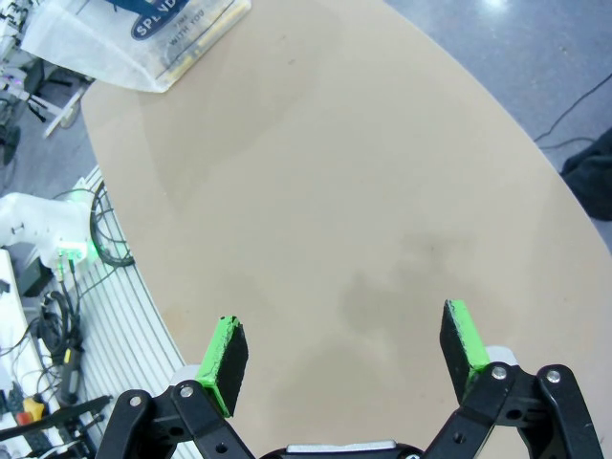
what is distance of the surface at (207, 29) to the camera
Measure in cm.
Around 54.5 centimetres.
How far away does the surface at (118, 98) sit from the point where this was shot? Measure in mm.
Around 613 millimetres.
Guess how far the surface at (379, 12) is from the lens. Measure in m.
Around 0.491 metres.
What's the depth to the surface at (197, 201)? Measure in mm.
Around 521 millimetres.
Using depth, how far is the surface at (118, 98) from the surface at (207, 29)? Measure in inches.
Around 9.4 inches.
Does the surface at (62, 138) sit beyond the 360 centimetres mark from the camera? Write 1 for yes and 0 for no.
0
